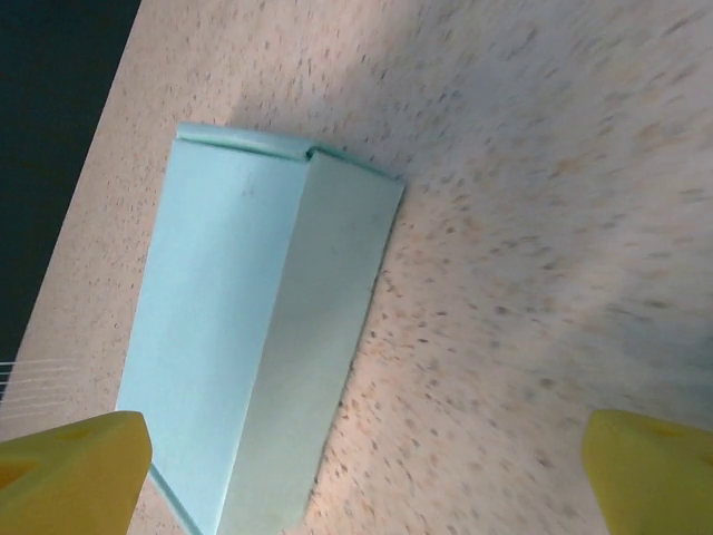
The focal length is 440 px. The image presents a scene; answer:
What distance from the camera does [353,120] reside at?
0.607ft

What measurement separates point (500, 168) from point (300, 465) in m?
0.133

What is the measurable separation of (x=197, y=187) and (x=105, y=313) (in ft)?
0.748

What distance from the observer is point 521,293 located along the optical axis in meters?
0.132

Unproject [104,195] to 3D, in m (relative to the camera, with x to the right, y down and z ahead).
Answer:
(-0.221, -0.066, 0.376)

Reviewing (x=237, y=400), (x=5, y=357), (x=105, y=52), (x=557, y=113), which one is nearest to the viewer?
(x=557, y=113)

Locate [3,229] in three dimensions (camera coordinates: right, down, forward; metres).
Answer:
(-0.346, -0.042, 0.421)

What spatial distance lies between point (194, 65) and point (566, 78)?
24.5 centimetres

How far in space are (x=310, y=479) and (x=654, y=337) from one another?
13.5 centimetres

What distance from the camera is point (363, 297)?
166 millimetres

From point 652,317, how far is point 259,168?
0.418 feet

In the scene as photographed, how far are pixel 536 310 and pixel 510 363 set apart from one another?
1.8 cm

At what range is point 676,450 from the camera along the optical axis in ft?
0.232

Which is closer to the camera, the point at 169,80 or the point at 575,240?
the point at 575,240

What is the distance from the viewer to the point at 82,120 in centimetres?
39.5

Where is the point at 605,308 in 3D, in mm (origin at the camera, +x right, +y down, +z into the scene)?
(67, 10, 117)

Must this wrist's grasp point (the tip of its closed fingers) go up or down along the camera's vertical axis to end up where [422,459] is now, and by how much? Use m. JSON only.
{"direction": "down", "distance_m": 0.030}

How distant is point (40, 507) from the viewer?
6.5 centimetres

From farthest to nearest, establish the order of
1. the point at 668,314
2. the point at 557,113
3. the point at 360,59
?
the point at 360,59
the point at 557,113
the point at 668,314

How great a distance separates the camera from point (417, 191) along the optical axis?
0.160 meters

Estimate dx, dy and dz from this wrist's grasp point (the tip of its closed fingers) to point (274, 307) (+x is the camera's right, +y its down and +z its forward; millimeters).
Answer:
(-29, -23, 51)

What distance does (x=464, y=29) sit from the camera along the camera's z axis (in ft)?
0.503

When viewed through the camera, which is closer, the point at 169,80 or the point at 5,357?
the point at 169,80

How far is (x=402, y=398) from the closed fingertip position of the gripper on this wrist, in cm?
6.6

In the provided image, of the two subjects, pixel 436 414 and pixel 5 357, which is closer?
pixel 436 414

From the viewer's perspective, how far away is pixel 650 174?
0.112 m

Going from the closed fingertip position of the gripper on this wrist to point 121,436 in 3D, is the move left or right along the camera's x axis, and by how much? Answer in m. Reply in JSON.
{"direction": "left", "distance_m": 0.048}
